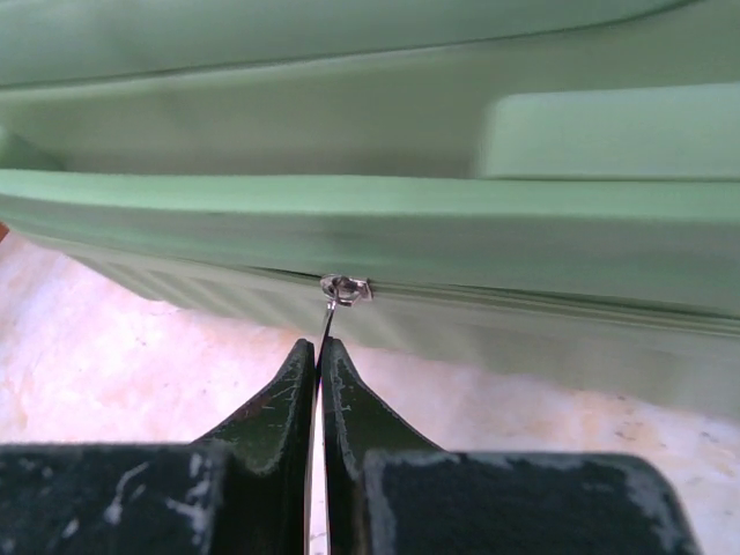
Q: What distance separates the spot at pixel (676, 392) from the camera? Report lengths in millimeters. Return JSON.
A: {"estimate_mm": 162}
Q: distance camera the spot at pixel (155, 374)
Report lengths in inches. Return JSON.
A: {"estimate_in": 12.3}
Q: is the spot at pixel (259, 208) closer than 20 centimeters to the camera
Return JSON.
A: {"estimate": true}
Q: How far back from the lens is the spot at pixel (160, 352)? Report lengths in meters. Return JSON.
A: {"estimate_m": 0.319}
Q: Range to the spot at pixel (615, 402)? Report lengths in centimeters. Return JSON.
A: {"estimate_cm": 21.9}
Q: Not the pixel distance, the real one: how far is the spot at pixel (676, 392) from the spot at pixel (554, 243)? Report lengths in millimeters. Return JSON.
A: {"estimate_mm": 122}
